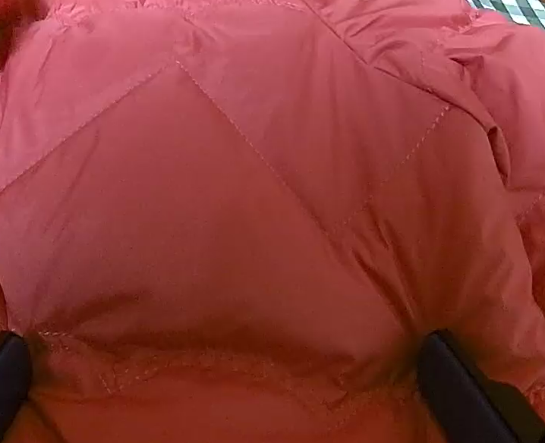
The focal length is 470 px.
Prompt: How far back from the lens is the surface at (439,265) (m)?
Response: Approximately 0.120 meters.

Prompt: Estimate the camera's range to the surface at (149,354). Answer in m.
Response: Approximately 0.107 meters.

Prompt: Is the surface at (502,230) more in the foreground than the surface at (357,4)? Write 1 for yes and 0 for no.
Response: 1

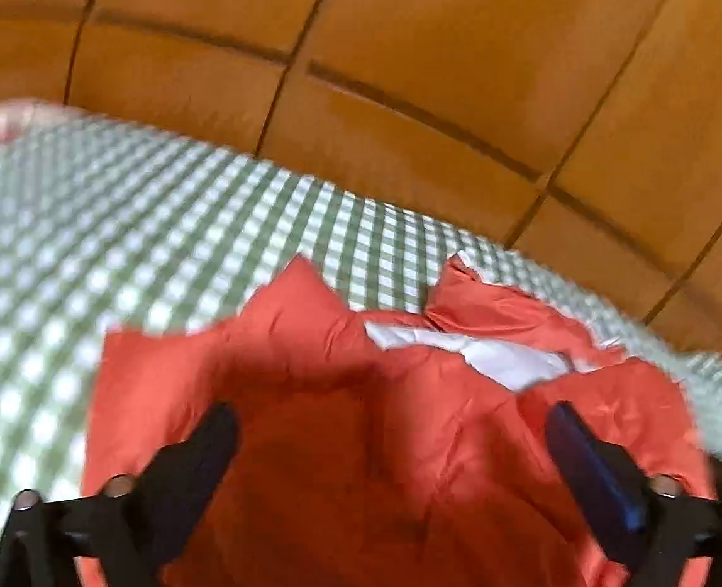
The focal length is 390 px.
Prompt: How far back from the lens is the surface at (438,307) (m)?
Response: Approximately 0.346 meters.

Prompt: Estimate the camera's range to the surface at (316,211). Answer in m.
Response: Approximately 0.464 meters.

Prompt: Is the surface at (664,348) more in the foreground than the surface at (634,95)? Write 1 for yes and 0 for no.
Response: 0

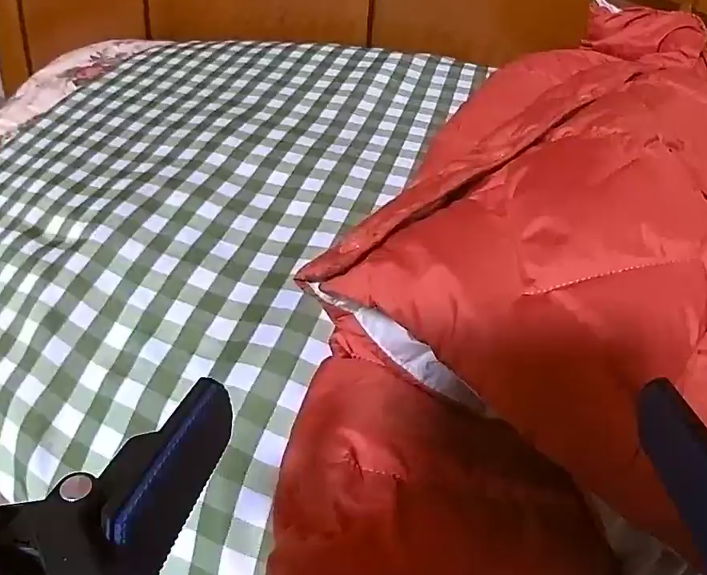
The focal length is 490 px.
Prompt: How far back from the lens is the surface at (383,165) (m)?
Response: Approximately 0.382 meters.

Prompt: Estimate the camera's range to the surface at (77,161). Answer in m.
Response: Approximately 0.378 meters.

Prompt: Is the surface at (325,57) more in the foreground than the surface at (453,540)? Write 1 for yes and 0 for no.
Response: 0

